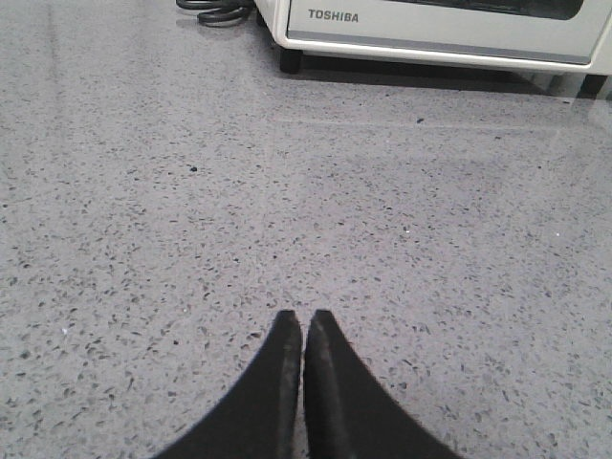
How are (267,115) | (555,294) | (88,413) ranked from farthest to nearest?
1. (267,115)
2. (555,294)
3. (88,413)

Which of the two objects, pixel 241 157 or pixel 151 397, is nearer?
pixel 151 397

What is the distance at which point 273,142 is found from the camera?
29.8 cm

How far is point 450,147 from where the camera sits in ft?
1.07

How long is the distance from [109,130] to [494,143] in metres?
0.26

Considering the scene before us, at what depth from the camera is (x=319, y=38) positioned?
0.37m

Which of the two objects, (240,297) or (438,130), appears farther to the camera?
(438,130)

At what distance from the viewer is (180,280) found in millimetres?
190

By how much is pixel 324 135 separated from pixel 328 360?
0.24m

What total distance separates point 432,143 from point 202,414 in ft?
0.80

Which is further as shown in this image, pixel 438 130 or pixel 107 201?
pixel 438 130

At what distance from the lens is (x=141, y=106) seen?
311 mm

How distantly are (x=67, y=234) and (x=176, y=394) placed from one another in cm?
9.3

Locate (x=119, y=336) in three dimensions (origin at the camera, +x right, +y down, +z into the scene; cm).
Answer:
(-6.5, 4.3, 16.5)

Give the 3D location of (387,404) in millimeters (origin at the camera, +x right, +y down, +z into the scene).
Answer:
(13, 30, 75)

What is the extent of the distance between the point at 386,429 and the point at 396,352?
11.4 centimetres

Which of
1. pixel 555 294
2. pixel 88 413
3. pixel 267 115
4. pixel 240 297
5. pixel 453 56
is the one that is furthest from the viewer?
pixel 453 56

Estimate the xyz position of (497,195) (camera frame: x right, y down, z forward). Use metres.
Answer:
(0.113, -0.009, 0.281)

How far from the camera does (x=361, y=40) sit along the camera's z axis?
374mm

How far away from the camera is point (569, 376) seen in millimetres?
178

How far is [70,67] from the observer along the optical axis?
0.35 m

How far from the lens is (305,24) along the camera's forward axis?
364 millimetres

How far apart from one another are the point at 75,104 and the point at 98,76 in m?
0.05
